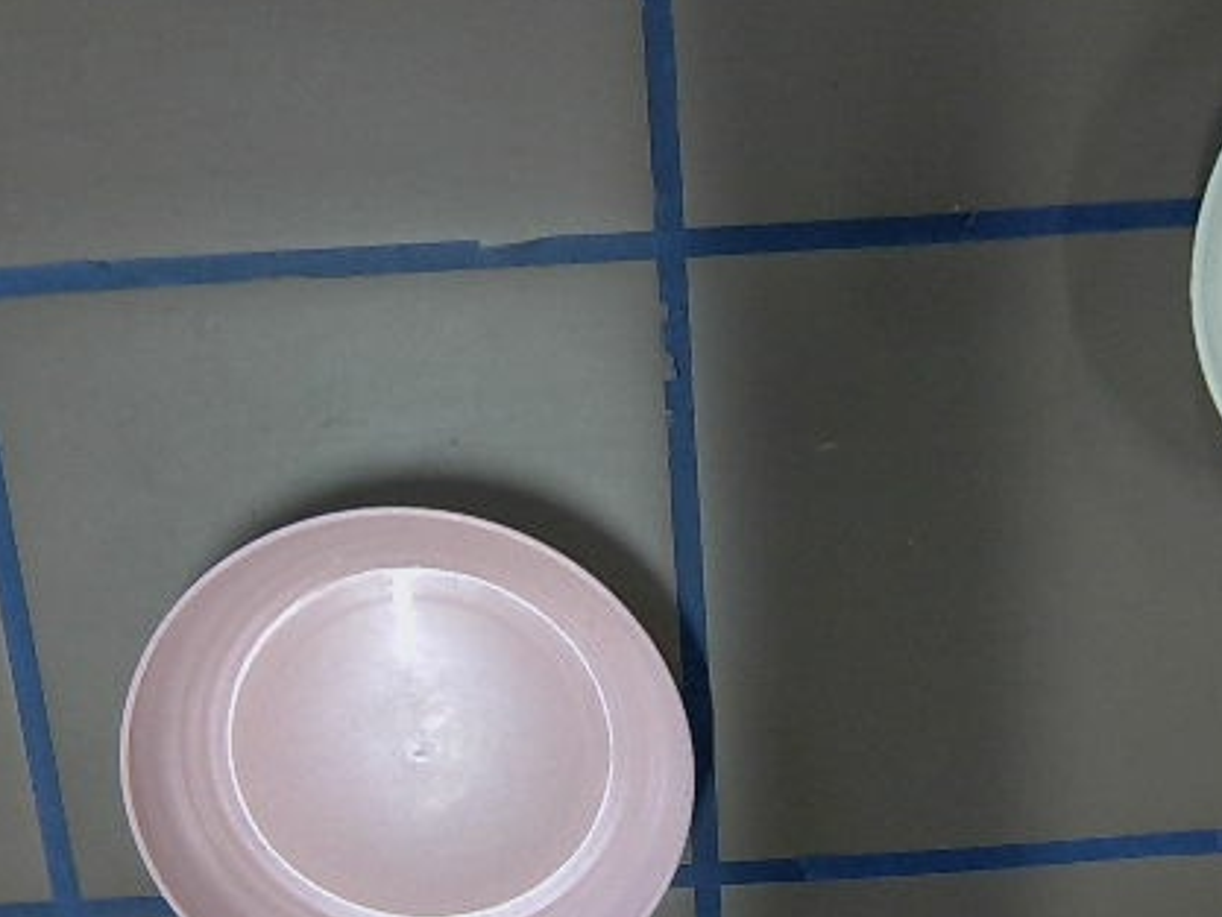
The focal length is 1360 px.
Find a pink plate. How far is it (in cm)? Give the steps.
Location: (408, 730)
Endpoints: (127, 704), (686, 821)
Apparent size = √((686 - 127)² + (821 - 704)²) = 571 px
Actual size ≈ 19.0 cm
Depth = focal length · actual size / apparent size = 1360 · 19.0 / 571 = 45.3 cm
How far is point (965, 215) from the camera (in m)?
0.416
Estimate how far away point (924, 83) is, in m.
0.402
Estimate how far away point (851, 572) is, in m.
0.448
